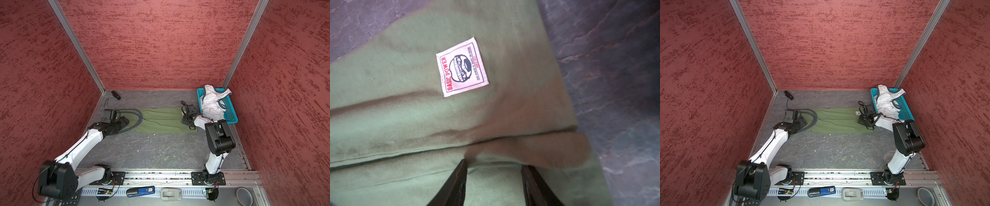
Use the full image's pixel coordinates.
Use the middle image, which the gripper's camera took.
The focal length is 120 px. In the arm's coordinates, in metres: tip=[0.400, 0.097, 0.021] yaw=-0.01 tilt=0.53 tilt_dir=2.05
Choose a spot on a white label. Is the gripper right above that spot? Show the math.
White label: pixel (461, 66)
Going straight down, the gripper lands at: (493, 163)
Error right in the image ≈ -0.027 m
Error up in the image ≈ 0.078 m
Image right, in the arm's axes = (cos(yaw), sin(yaw)) = (cos(-0.01), sin(-0.01)) = (1.000, -0.010)
Image up, in the arm's axes = (-sin(yaw), cos(yaw)) = (0.010, 1.000)
Move = error right * image right + error up * image up = -0.027 * (1.000, -0.010) + 0.078 * (0.010, 1.000) = (-0.026, 0.078) m
Goal = tip + move = (0.400, 0.097) + (-0.026, 0.078) = (0.374, 0.175) m
Distance to move = sqrt((-0.026)^2 + 0.078^2) = 0.082 m
Lined up (within 0.02 m)? 0.082 >= 0.02, so no
